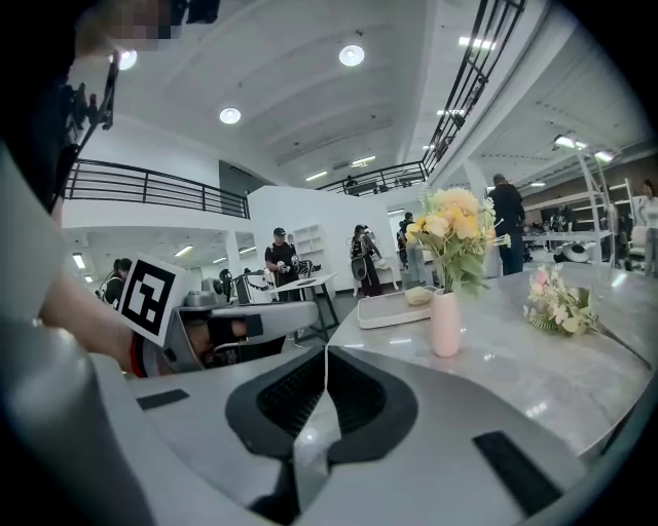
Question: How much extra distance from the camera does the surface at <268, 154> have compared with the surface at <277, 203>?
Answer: 0.75 meters.

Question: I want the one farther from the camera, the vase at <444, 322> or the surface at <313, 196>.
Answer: The surface at <313, 196>.

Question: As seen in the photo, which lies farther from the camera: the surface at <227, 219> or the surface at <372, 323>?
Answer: The surface at <227, 219>.

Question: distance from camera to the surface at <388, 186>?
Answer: 4.42 meters.

